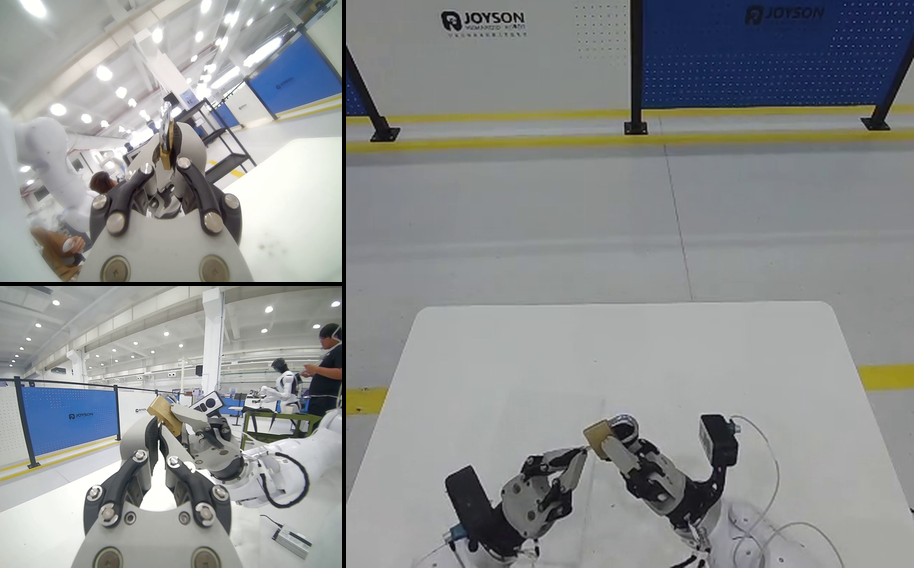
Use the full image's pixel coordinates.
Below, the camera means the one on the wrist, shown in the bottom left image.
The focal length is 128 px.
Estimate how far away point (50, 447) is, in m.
1.80
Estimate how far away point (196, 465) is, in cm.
19.9
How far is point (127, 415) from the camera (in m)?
2.97
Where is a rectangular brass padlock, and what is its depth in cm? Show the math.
Location: (164, 414)
Opposite edges: (152, 401), (181, 427)
Apparent span = √((181 − 152)² + (427 − 401)²) = 39 px
Real span ≈ 4.5 cm
Distance = focal length × real span ÷ apparent span = 128 × 4.5 ÷ 39 = 14.8 cm
